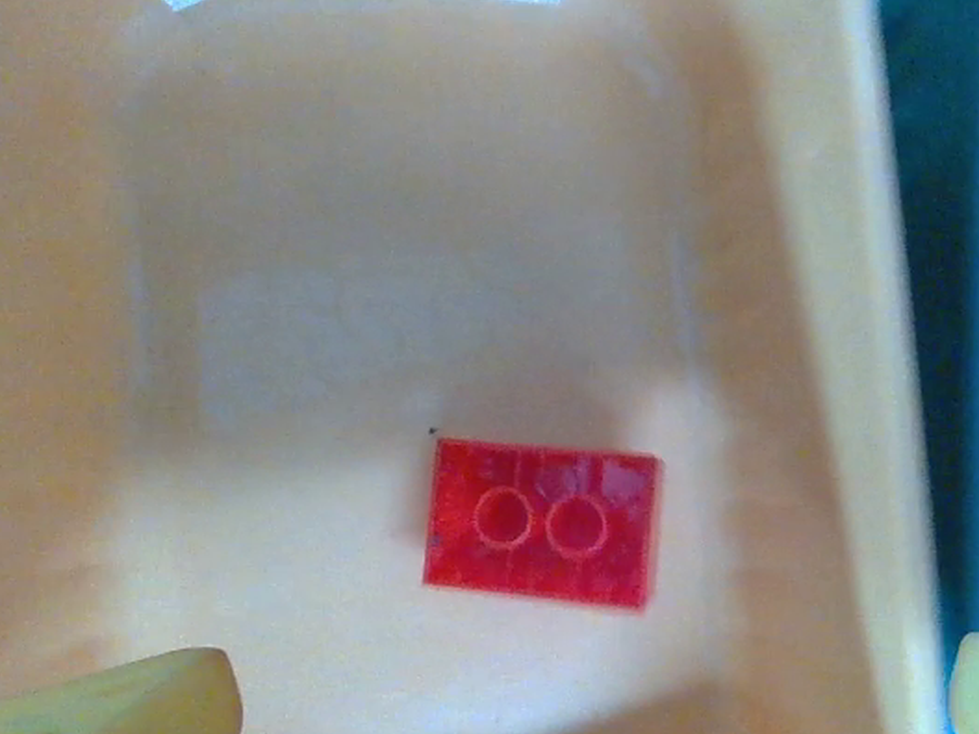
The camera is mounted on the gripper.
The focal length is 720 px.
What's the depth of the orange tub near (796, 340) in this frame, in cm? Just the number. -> 15
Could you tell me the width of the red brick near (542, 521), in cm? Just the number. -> 3
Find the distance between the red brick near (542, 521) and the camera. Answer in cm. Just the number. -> 15
